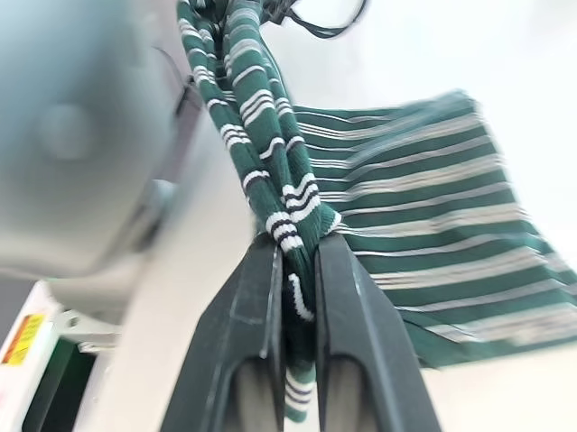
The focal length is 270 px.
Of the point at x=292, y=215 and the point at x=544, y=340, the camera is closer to the point at x=292, y=215.
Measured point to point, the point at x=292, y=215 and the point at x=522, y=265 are 15.9 centimeters apart.
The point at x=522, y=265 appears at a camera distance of 15.6 centimeters.
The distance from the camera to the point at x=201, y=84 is 10.4 centimeters.
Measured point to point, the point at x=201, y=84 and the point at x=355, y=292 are 9.2 centimeters apart.
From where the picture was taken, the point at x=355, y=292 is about 6.0 centimeters away.
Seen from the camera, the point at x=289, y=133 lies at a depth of 9.5 centimeters.
